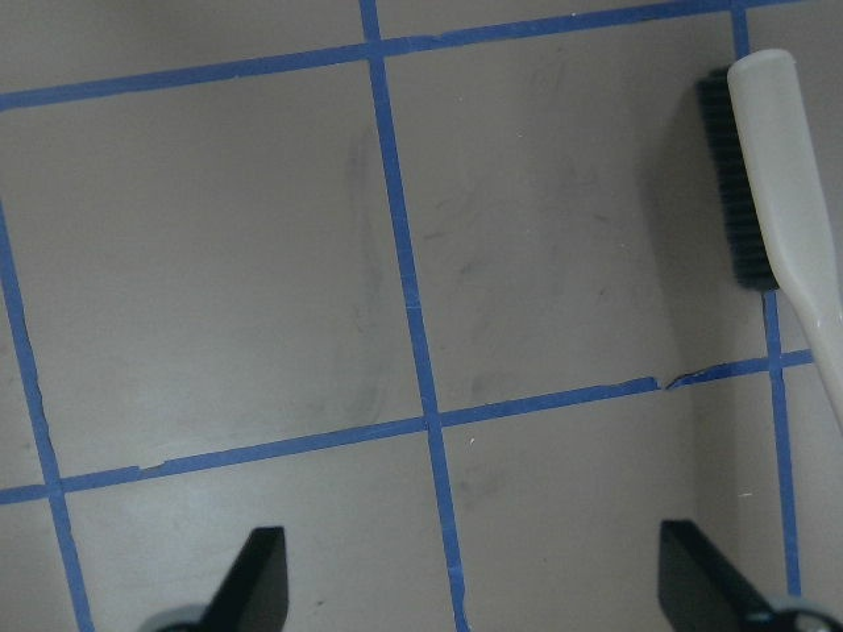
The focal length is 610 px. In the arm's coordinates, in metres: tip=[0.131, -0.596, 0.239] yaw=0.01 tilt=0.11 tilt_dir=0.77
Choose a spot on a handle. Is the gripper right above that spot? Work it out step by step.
Handle: pixel (765, 92)
Spot straight below the gripper: (416, 398)
Gap right in the image ~ 0.199 m
Gap up in the image ~ 0.176 m
Image right, in the arm's axes = (cos(yaw), sin(yaw)) = (cos(0.01), sin(0.01)) = (1.000, 0.010)
Image up, in the arm's axes = (-sin(yaw), cos(yaw)) = (-0.010, 1.000)
Move = gap right * image right + gap up * image up = 0.199 * (1.000, 0.010) + 0.176 * (-0.010, 1.000) = (0.197, 0.178) m
Goal = tip + move = (0.131, -0.596) + (0.197, 0.178) = (0.328, -0.418) m
Distance to move = sqrt(0.197**2 + 0.178**2) = 0.266 m
Lined up (within 0.02 m)? 0.266 >= 0.02, so no
